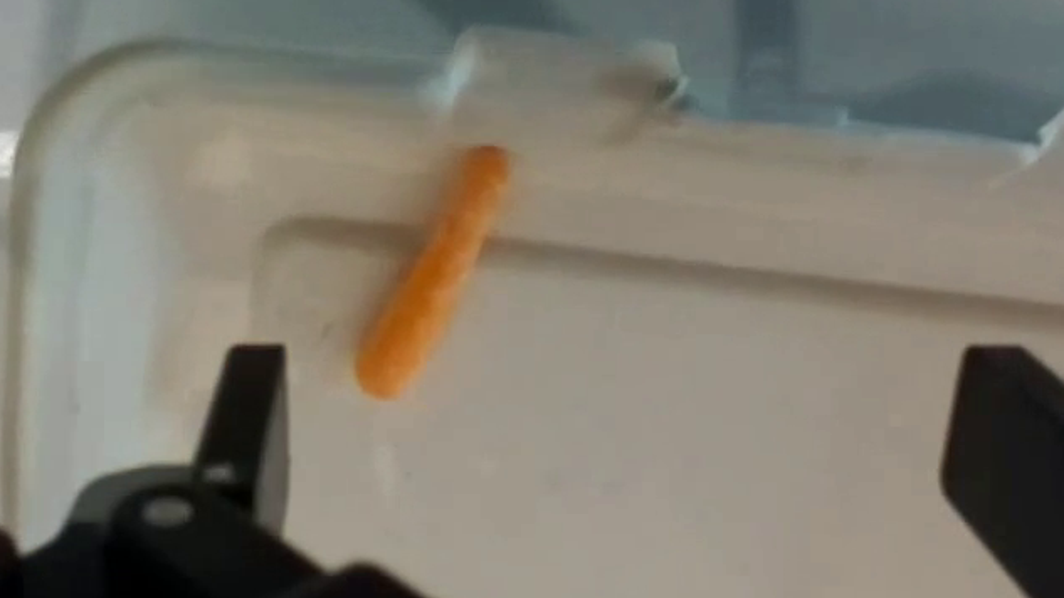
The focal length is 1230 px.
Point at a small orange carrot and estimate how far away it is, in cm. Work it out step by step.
Pixel: (407, 331)
Opposite edges: (371, 395), (504, 150)
Apparent size = sqrt((504 - 371)^2 + (395 - 150)^2) = 279 px
Physical size ≈ 4.7 cm
Depth = focal length * physical size / apparent size = 1230 * 4.7 / 279 = 20.7 cm
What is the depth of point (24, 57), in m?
0.194
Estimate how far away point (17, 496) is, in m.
0.186
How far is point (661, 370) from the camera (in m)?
0.216
